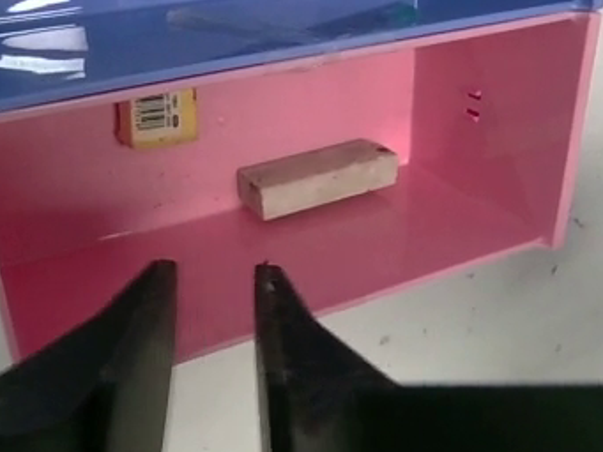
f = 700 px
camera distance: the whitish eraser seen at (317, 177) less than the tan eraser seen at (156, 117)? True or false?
False
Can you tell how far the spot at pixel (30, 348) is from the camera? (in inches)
I'd estimate 7in.
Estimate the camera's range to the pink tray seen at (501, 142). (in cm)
The camera is 23cm from the pink tray seen at (501, 142).
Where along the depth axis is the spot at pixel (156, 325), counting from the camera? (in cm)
Depth: 13cm.
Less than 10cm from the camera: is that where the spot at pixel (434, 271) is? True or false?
False
